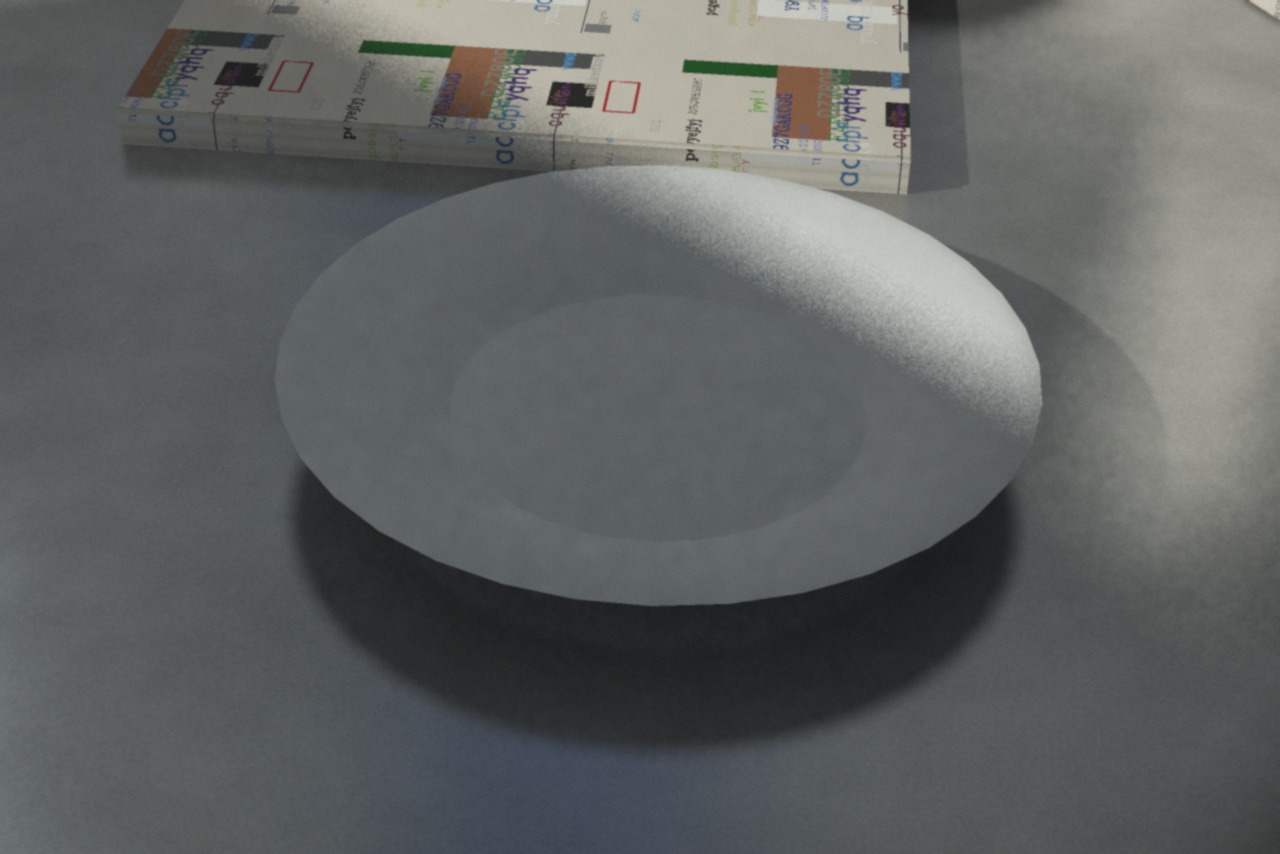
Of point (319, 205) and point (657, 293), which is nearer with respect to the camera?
point (657, 293)

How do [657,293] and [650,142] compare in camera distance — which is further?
[650,142]

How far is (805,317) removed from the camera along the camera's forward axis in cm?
43.7

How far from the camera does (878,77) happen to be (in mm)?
517

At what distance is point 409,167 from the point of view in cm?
49.6

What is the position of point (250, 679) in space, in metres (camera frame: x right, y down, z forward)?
(-0.066, 0.043, 0.355)

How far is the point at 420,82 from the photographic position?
510 millimetres

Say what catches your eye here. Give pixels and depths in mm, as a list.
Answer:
- plate (658, 385): 419 mm

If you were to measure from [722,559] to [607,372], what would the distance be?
2.77 inches

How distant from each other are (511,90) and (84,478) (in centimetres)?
16.1

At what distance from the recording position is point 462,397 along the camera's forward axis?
1.360ft

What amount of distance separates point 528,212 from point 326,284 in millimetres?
52

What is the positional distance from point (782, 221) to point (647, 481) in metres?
0.085

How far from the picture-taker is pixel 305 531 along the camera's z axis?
387 mm

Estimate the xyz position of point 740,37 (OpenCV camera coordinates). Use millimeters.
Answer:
(26, -99, 533)

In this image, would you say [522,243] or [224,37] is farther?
[224,37]

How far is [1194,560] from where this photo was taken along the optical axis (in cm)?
38.5

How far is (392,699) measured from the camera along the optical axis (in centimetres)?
35.2
